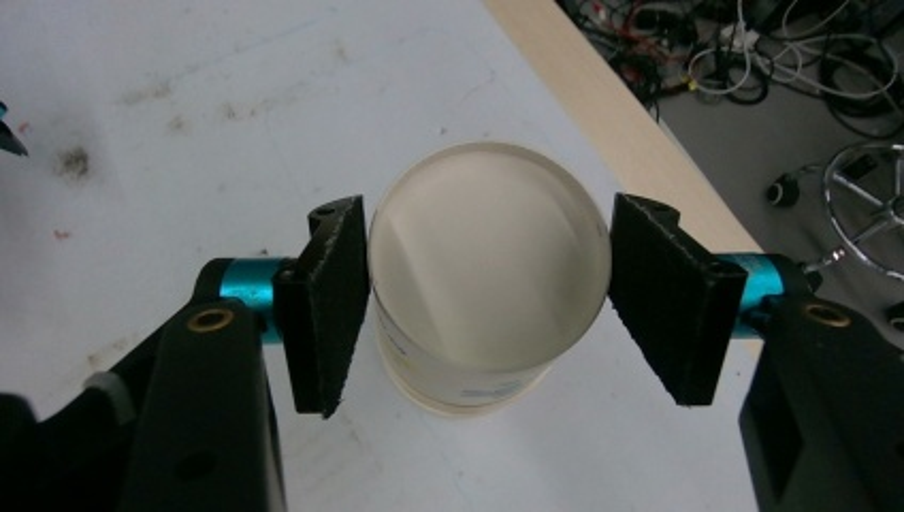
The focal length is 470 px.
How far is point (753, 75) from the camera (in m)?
1.202
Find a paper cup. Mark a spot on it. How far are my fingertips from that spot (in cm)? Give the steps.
Where the fingertips would meet: at (488, 282), depth ≈ 11.2 cm
Paper cup: at (491, 254), depth ≈ 11.2 cm
Ahead = object depth − fingertip depth = 11.2 − 11.2 = 0.0 cm
Right of the fingertips ≈ 0.1 cm
Down from the fingertips ≈ -0.7 cm
Total distance = √(ahead² + right² + down²) = √(0.0² + 0.1² + (-0.7)²) = 0.7 cm
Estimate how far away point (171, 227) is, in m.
0.317
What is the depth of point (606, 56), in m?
1.192
